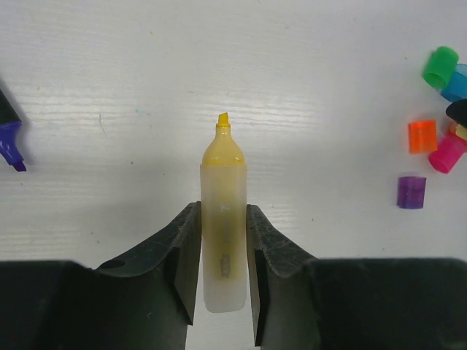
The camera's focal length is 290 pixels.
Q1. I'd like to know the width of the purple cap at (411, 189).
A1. 2.5 centimeters

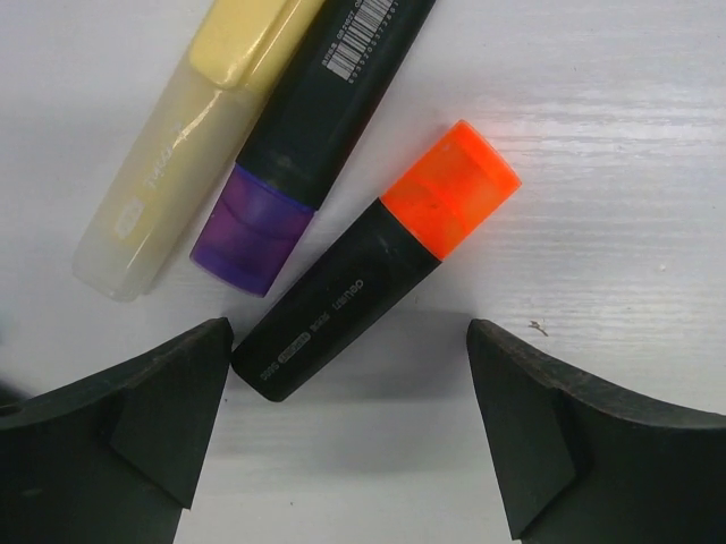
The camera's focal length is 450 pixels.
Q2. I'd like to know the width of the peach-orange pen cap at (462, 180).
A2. 3.1 centimeters

